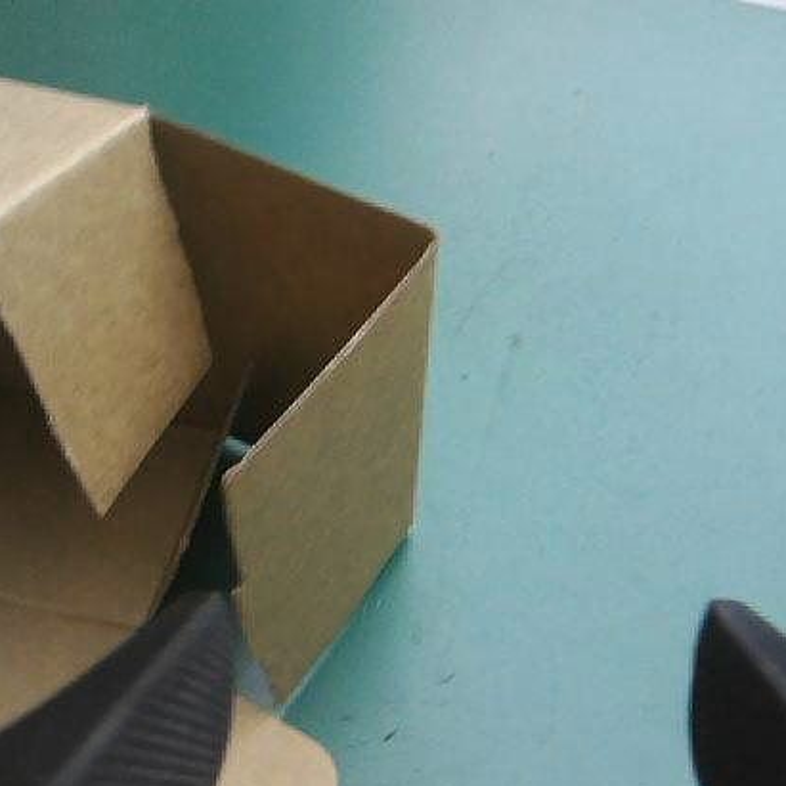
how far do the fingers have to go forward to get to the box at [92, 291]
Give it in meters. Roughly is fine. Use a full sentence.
For the fingertips to be even with the box at [92, 291], the arm must advance 0.20 m.

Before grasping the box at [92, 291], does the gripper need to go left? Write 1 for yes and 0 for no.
1

